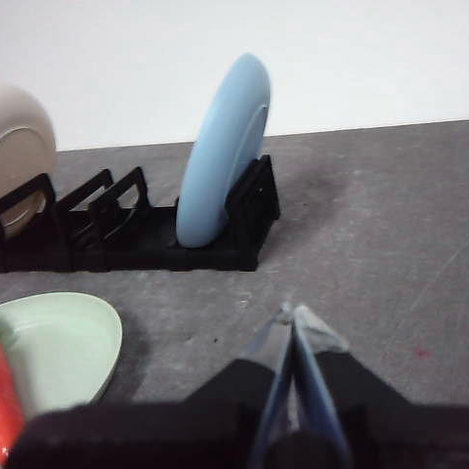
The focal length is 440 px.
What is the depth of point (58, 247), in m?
0.497
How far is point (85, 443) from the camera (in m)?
0.052
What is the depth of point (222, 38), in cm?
73.9
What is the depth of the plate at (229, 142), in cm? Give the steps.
True size ≈ 18.1 cm
Edge pixels: (185, 246), (262, 63)
Size in the image = √((262 − 185)² + (246 − 63)²) = 199 px
Distance = focal length × true size ÷ size in the image = 440 × 18.1 ÷ 199 = 40.0 cm
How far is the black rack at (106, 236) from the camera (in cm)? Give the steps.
True size ≈ 10.8 cm
Edge pixels: (126, 176), (126, 269)
Size in the image = 269 − 176 = 93 px
Distance = focal length × true size ÷ size in the image = 440 × 10.8 ÷ 93 = 51.1 cm
